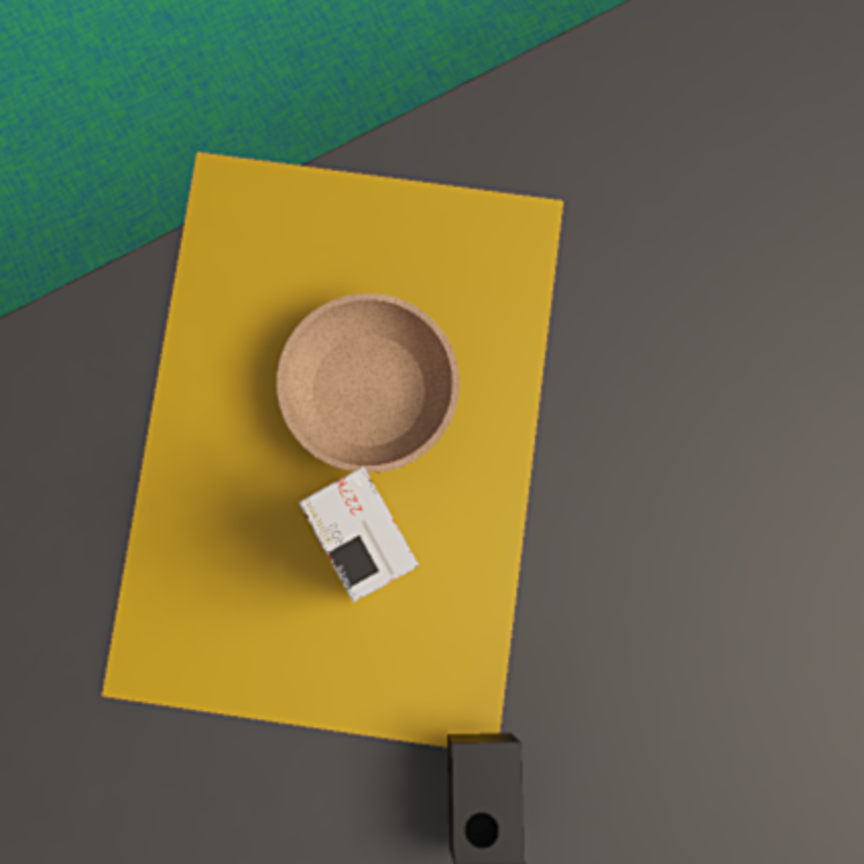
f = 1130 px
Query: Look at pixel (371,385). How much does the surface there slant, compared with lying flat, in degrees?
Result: 0°.
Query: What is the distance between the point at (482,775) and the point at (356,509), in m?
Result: 0.19 metres.
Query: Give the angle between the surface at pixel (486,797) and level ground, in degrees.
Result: 0°.
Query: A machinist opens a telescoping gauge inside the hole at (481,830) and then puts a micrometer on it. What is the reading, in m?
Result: 0.02 metres.
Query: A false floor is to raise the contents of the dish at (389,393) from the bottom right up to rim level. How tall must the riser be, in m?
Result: 0.03 metres.
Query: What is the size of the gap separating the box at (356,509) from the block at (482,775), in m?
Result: 0.10 metres.
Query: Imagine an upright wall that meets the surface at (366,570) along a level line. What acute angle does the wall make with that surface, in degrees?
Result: 90°.
